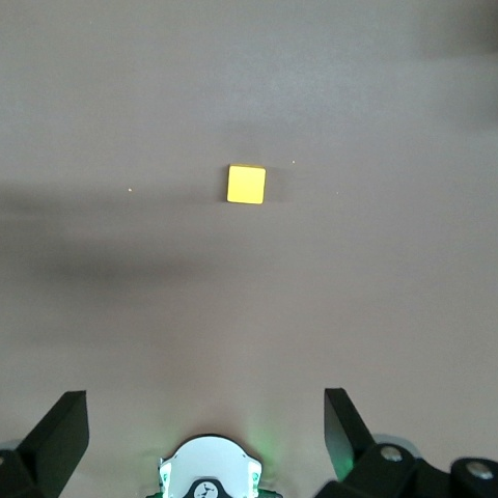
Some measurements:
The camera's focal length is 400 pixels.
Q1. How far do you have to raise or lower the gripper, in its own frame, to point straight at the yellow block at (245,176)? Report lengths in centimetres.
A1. up: 11.6 cm

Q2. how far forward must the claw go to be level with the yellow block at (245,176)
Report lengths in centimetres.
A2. about 41.3 cm

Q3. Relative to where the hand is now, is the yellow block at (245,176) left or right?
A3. right

